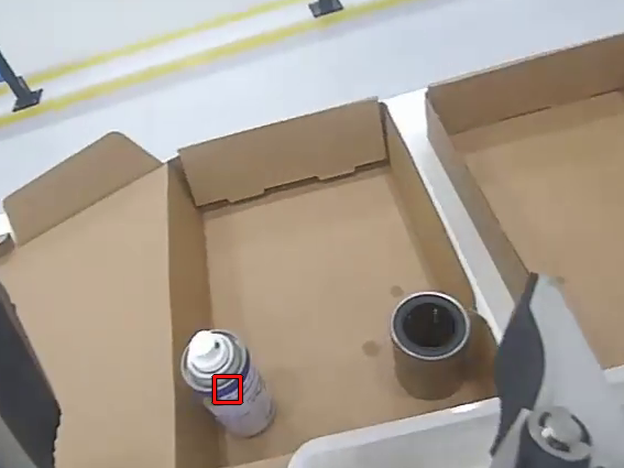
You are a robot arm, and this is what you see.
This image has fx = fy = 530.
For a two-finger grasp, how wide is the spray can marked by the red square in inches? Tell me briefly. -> Around 1.7 inches across.
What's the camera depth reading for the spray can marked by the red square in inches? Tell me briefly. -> Maybe 13.2 inches.
